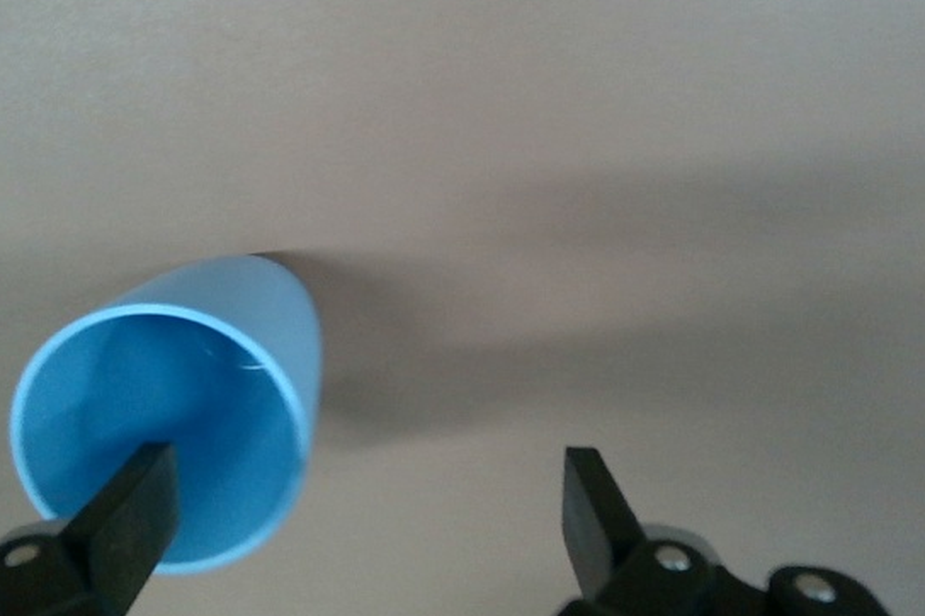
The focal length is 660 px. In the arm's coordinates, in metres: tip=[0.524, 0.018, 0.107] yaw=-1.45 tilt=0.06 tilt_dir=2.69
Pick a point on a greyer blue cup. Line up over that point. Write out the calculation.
Greyer blue cup: pixel (201, 359)
Spot straight below the gripper: (399, 319)
Error right in the image: about -0.083 m
Error up in the image: about -0.016 m
Image right, in the arm's axes = (cos(yaw), sin(yaw)) = (cos(-1.45), sin(-1.45)) = (0.121, -0.993)
Image up, in the arm's axes = (-sin(yaw), cos(yaw)) = (0.993, 0.121)
Move = error right * image right + error up * image up = -0.083 * (0.121, -0.993) + (-0.016) * (0.993, 0.121) = (-0.026, 0.080) m
Goal = tip + move = (0.524, 0.018) + (-0.026, 0.080) = (0.498, 0.098) m
Length of the move = sqrt((-0.026)^2 + 0.080^2) = 0.084 m
Already lined up (within 0.02 m)? 0.084 >= 0.02, so no
